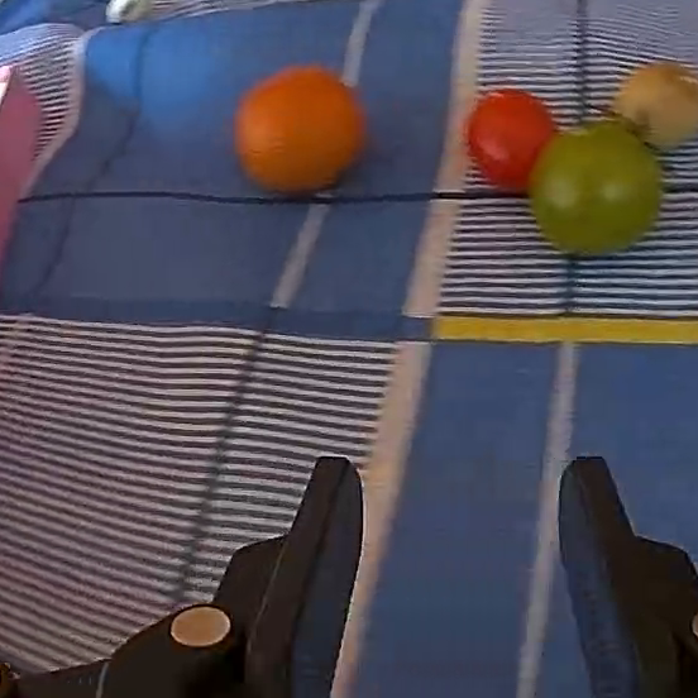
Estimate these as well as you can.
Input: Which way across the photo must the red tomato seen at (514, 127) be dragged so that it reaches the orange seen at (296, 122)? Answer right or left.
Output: left
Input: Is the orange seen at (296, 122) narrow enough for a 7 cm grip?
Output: Yes.
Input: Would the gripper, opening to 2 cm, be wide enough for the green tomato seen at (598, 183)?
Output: No.
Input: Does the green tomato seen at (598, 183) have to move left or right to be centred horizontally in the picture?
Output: left
